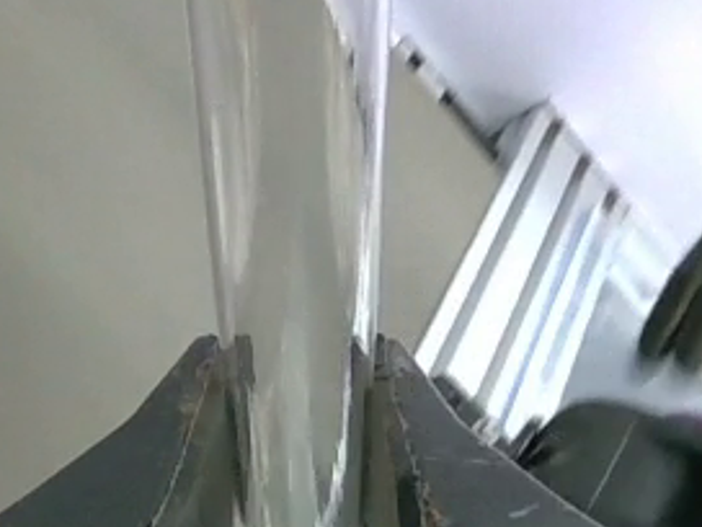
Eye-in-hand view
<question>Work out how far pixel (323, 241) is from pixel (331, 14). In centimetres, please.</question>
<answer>2.5 centimetres.</answer>
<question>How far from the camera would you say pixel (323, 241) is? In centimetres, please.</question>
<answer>9.6 centimetres.</answer>
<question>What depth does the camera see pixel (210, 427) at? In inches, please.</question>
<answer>4.3 inches.</answer>
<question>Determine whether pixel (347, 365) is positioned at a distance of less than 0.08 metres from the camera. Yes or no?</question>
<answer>No.</answer>
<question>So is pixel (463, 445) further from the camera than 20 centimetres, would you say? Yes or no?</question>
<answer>No.</answer>
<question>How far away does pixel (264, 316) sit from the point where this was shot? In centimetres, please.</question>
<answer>10.0 centimetres.</answer>
